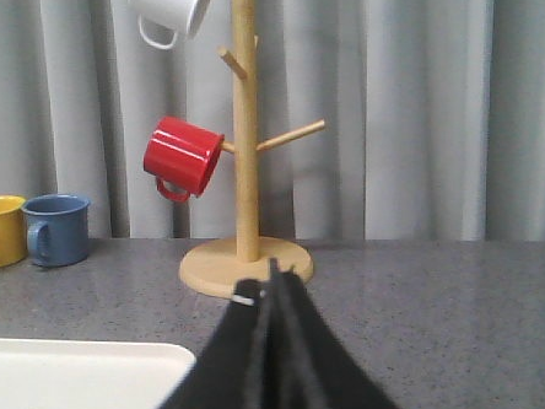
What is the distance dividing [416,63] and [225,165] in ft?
0.840

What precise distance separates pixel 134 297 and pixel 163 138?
16.5 centimetres

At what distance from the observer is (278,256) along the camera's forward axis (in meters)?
0.685

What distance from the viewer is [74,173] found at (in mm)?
768

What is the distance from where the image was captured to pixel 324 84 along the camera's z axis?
710mm

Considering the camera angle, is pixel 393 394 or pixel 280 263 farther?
pixel 280 263

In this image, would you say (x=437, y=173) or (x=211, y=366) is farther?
(x=437, y=173)

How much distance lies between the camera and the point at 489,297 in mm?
611

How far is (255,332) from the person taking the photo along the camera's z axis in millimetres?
92

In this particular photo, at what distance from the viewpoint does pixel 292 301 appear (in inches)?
4.01

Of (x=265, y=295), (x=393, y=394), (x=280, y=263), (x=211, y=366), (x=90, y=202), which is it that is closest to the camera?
(x=211, y=366)

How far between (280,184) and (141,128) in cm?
18.9

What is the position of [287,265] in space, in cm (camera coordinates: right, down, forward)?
(1.6, 6.6, 66.1)

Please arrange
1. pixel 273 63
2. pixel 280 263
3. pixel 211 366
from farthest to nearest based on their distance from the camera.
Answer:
1. pixel 273 63
2. pixel 280 263
3. pixel 211 366

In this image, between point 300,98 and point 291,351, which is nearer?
point 291,351

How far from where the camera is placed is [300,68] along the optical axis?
2.291 ft

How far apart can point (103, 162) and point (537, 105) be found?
0.535 meters

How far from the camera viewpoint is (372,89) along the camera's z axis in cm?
69.7

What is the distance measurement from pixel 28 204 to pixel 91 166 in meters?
0.098

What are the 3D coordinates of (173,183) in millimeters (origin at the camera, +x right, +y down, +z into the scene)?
(-105, -22, 638)

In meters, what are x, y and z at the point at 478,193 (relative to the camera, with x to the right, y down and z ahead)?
(0.245, -0.014, 0.731)

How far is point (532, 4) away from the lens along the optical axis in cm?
67.8

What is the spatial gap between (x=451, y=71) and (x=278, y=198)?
0.259 metres
